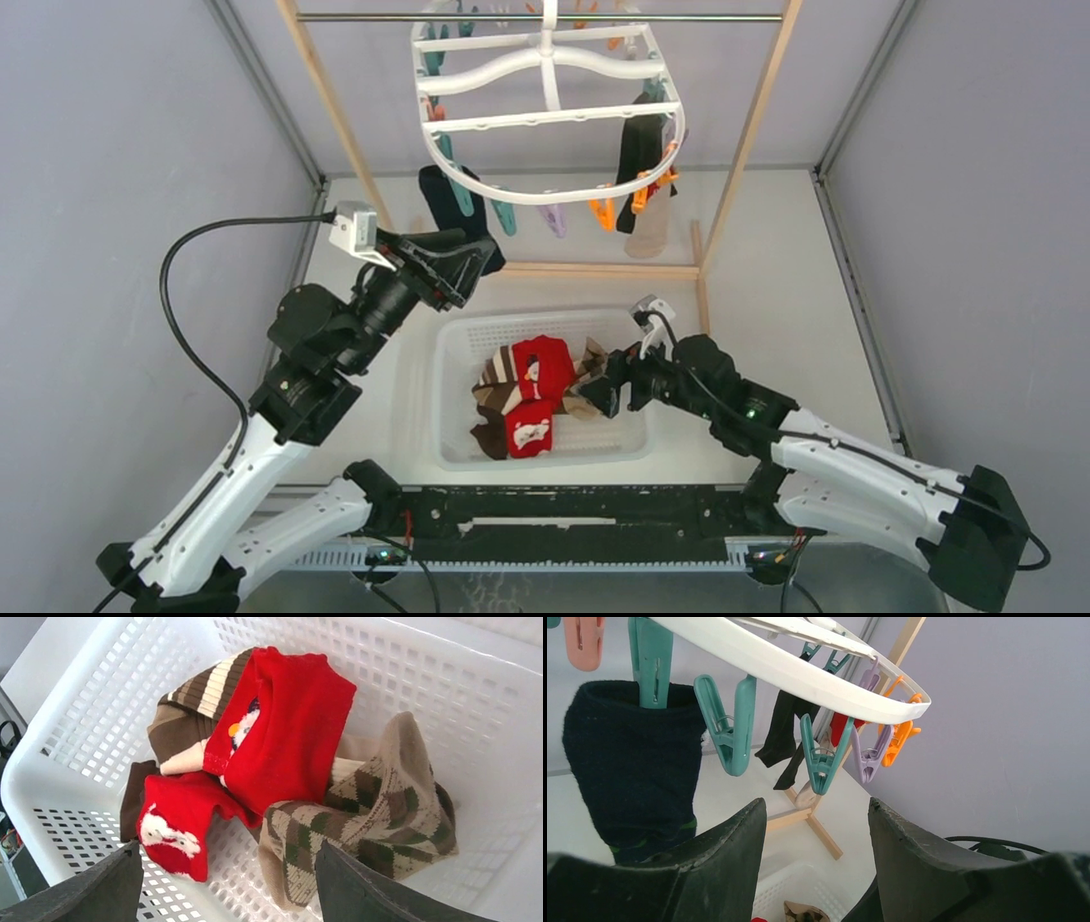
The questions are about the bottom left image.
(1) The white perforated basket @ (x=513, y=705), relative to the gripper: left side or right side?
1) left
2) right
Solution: 2)
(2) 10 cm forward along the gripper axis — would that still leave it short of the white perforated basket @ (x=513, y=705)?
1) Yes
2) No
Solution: 2)
